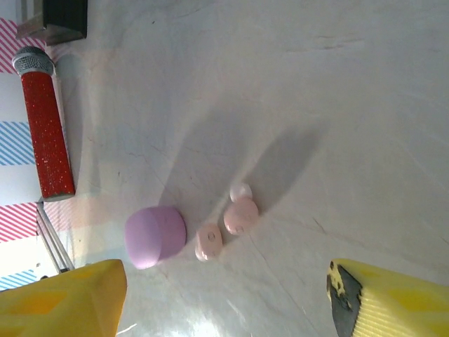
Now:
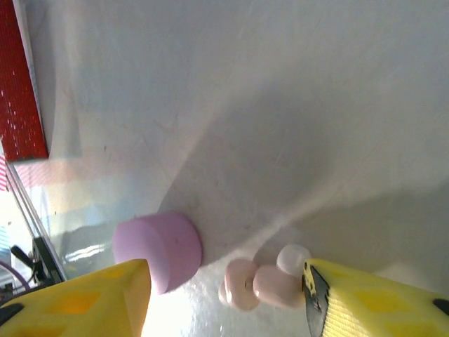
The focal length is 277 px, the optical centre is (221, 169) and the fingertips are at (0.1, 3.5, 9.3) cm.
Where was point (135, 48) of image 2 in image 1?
[136, 98]
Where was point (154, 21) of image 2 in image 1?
[148, 80]
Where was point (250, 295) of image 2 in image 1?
[213, 245]
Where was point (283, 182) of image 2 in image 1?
[226, 166]
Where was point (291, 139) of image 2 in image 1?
[227, 138]
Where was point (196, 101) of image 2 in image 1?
[175, 126]
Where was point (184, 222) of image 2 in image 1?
[172, 210]
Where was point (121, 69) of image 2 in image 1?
[128, 114]
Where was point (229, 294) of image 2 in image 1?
[202, 250]
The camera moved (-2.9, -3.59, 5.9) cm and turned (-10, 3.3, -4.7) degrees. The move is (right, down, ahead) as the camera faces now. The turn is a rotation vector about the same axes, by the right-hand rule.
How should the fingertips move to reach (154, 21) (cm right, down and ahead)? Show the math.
Match in image 1: (148, 80)
Lens distortion: small
Corrected for the turn = (148, 80) rotated by (10, -3.3, 4.7) degrees = (135, 14)
Disparity in x = 135 - 154 = -19 px
Pixels from centre = 135 - 221 = -86 px
Depth = (focal length * move right - pixels from centre * move ahead) / disparity = (277 * (-2.9) - (-86) * 5.9) / (-19) = (-803.3 - (-507.4)) / (-19) = -295.9 / (-19) = 15.6 cm
Right of the camera = (x - centre x) * depth / focal length = (154 - 221) * 15.6 / 277 = -3.8 cm
Down from the camera = (y - centre y) * depth / focal length = (21 - 169) * 15.6 / 277 = -8.3 cm
Offset = (right, down, depth) - fingertips = (-3.8, -8.3, 15.6) - (0.1, 3.5, 9.3) = (-3.9, -11.8, 6.3) cm
Is that point where the fingertips would close? no
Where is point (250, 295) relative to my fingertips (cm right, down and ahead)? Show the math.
Match in image 1: (213, 245)
Lens distortion: small
Corrected for the turn = (213, 245) rotated by (10, -3.3, 4.7) degrees = (193, 194)
Disparity in y = 194 - 295 = -101 px
Pixels from centre = 194 - 169 = 25 px
Depth = (focal length * move down - pixels from centre * move ahead) / disparity = (277 * (-3.59) - 25 * 5.9) / (-101) = (-994.43 - 147.5) / (-101) = -1141.93 / (-101) = 11.3 cm
Right of the camera = (x - centre x) * depth / focal length = (250 - 221) * 11.3 / 277 = 1.2 cm
Down from the camera = (y - centre y) * depth / focal length = (295 - 169) * 11.3 / 277 = 5.1 cm
Offset = (right, down, depth) - fingertips = (1.2, 5.1, 11.3) - (0.1, 3.5, 9.3) = (1.1, 1.6, 2.0) cm
Is that point where the fingertips would close? no
